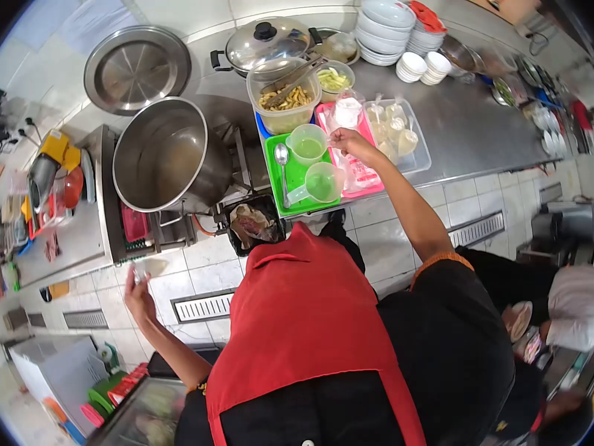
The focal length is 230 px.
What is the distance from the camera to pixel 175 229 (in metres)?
1.338

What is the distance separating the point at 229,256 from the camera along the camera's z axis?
60.76 inches

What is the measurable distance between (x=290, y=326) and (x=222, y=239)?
53.50 inches

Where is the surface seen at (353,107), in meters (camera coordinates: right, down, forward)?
(0.149, -0.305, 0.534)

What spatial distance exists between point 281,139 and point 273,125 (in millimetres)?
63

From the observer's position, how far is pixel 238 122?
1103mm

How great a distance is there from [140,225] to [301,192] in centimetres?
89.7

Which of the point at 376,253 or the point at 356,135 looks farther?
the point at 376,253

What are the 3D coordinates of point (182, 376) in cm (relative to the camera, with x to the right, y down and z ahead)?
(-26.5, 34.9, 38.6)

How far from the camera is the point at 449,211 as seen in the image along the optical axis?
1.529 m

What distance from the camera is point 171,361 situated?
38.8 centimetres

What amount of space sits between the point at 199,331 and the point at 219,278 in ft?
1.512

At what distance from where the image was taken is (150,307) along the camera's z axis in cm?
44.1

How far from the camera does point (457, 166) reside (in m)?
0.671

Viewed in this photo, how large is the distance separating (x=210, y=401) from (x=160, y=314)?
179.9 cm

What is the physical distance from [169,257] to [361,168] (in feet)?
4.921

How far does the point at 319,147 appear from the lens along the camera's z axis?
2.017 ft

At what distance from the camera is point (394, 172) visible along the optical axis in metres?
0.444

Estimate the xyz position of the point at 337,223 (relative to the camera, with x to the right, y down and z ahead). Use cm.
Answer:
(24.1, 0.0, 136.1)
